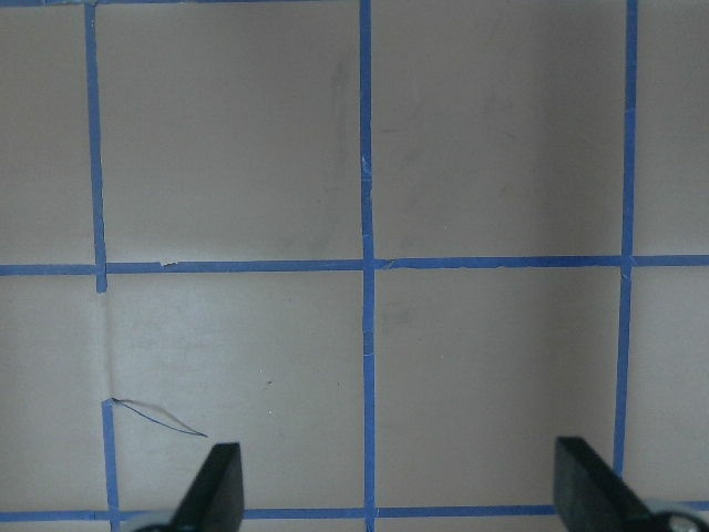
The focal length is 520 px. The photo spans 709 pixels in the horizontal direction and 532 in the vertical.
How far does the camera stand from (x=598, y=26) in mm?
456

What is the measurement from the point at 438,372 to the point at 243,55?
1.110 feet

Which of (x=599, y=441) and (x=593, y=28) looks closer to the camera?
(x=593, y=28)

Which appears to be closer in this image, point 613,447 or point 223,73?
point 223,73

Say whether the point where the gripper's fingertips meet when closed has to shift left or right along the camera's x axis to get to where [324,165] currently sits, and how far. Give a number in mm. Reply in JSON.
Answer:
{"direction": "left", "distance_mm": 41}

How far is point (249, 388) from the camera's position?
485mm

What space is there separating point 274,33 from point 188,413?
0.36 meters

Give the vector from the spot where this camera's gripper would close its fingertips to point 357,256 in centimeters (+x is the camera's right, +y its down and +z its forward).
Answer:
(-1.1, -6.6, 31.4)

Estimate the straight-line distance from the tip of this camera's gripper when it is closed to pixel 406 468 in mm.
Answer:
360

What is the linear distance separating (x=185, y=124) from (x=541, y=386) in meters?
0.41

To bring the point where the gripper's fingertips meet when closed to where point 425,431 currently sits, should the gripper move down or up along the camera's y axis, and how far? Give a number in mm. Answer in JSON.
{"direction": "down", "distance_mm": 99}

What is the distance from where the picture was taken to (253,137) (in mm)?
464

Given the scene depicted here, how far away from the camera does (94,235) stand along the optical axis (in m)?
0.47

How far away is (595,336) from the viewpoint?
1.580ft

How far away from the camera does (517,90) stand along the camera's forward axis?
1.513ft

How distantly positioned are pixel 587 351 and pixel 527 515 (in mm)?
169

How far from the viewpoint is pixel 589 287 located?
477 mm

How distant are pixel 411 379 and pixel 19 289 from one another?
14.71 inches

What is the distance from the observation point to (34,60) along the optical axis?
45.7 cm

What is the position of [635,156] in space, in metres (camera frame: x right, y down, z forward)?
(0.253, -0.099, 0.467)

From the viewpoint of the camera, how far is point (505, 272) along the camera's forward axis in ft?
1.56

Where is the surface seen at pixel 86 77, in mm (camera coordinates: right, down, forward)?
(-241, -169, 459)

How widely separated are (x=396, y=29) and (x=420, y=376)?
0.32 m

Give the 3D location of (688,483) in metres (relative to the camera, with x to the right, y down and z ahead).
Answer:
(0.321, 0.211, 0.495)
